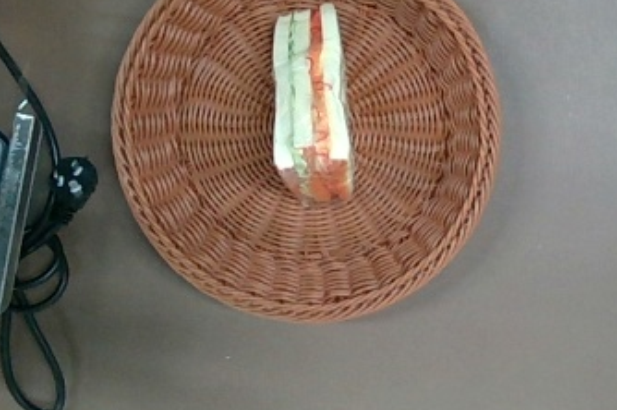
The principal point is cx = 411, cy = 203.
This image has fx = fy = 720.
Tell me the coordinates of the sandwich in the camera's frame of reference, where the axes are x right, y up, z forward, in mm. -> (-68, 69, 489)
